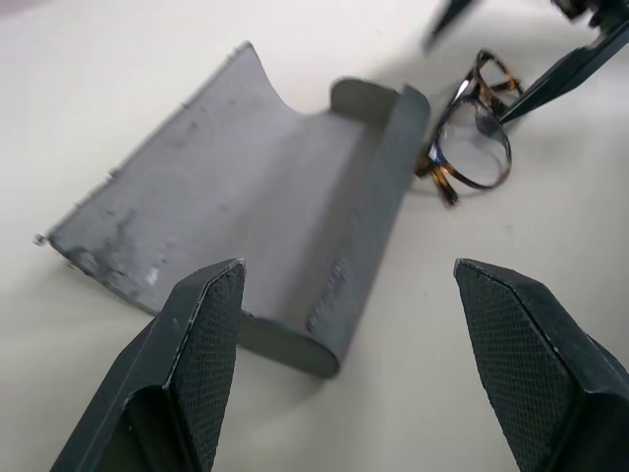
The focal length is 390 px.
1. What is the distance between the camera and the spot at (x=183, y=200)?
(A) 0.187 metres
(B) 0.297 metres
(A) 0.187 metres
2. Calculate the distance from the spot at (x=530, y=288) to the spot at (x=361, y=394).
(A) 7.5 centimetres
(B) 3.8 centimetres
(A) 7.5 centimetres
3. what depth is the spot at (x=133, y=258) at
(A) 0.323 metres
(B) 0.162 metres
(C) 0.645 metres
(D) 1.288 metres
(B) 0.162 metres
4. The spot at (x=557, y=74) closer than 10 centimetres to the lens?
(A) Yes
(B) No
(B) No
